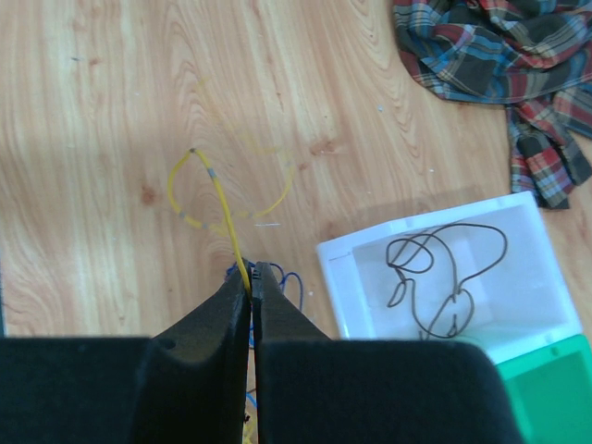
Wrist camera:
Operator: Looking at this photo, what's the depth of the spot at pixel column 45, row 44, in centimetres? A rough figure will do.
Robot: 33 cm
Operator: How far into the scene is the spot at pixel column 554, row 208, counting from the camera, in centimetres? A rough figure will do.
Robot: 45 cm
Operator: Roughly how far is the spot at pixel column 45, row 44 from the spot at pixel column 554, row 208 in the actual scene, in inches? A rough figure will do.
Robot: 21 in
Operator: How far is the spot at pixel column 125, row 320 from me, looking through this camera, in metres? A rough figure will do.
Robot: 0.30 m
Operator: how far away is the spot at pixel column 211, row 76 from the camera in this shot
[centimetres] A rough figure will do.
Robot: 37 cm
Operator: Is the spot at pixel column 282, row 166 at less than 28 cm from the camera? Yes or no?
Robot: No
